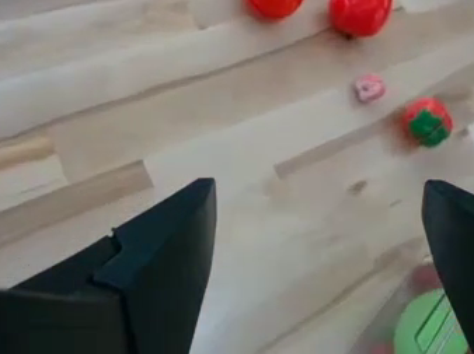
<question>does the green cap at 428,332 fall within 19 centimetres of gripper tips</question>
<answer>no</answer>
